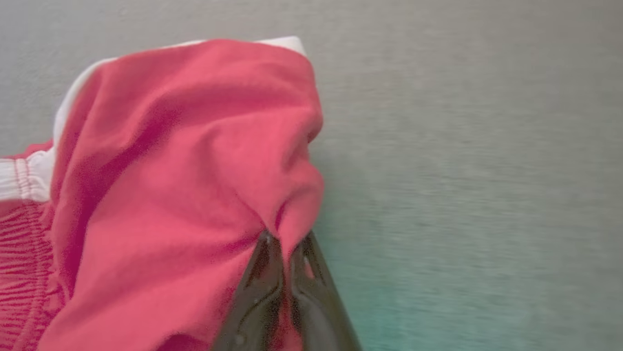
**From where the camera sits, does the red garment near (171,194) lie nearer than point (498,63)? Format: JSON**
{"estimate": true}

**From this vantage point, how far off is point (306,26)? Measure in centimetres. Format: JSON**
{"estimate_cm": 22.1}

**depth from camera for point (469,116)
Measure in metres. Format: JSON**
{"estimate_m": 0.178}

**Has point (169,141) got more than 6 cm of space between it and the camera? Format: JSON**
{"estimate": true}

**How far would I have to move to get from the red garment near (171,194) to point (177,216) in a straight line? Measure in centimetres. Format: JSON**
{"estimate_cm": 0.7}

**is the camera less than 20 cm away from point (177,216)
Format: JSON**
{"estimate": true}

